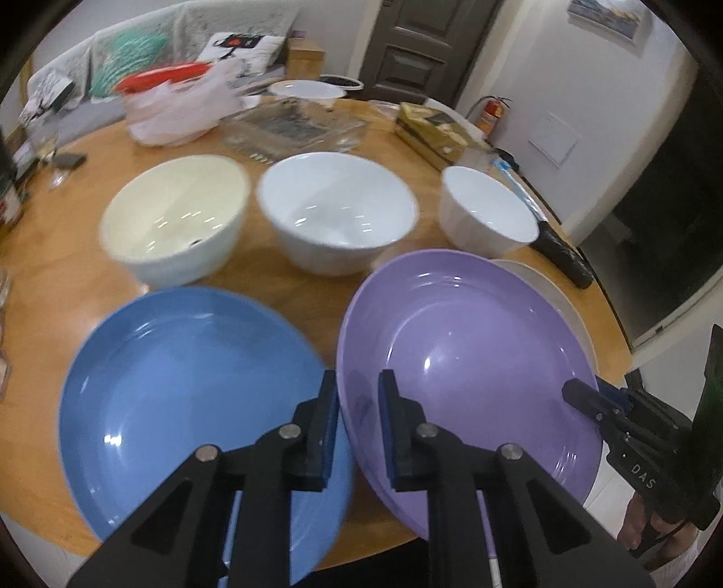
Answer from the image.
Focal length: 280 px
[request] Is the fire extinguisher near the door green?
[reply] No, it's red.
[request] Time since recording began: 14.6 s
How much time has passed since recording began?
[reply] 14.6 seconds have passed since recording began.
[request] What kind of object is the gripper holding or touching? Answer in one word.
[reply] Plate
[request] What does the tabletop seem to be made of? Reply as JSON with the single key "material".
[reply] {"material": "wood"}
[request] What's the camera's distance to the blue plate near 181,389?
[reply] 14.7 cm.
